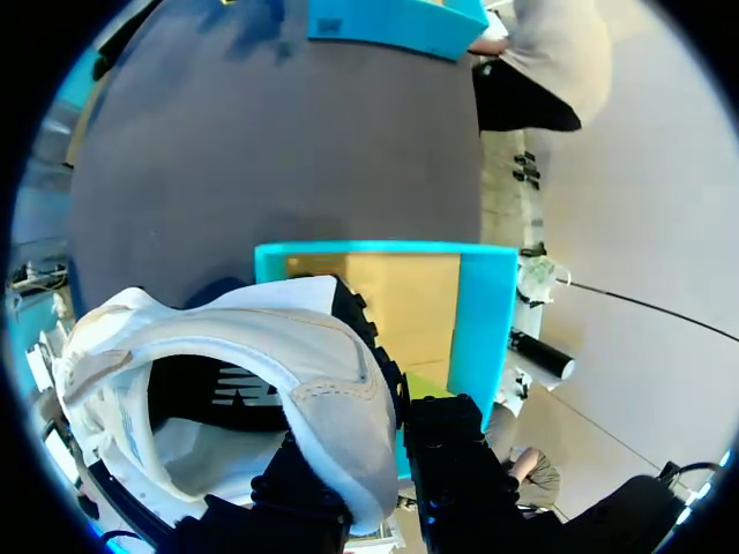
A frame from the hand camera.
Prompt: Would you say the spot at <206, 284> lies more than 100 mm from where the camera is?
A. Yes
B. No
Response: A

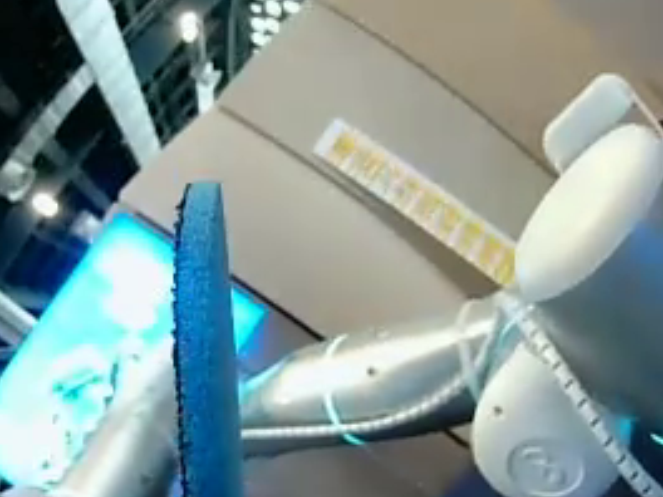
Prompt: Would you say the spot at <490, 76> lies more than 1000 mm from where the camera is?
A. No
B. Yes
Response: B

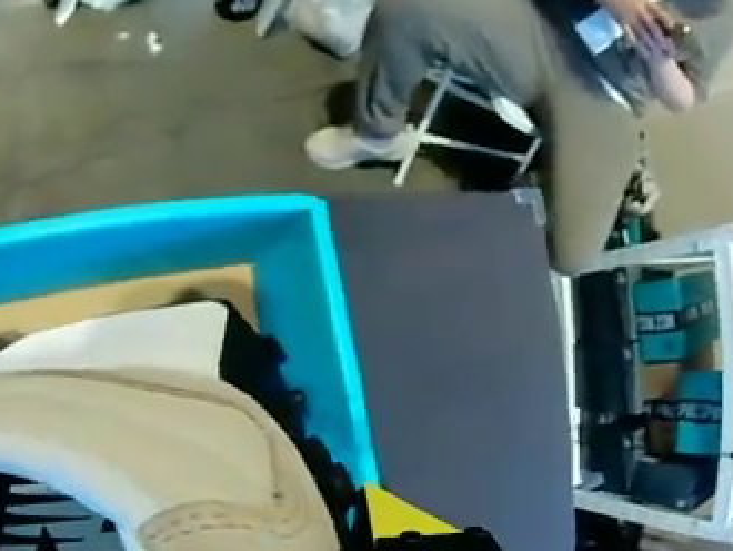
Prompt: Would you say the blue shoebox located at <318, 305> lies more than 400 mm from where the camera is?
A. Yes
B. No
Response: B

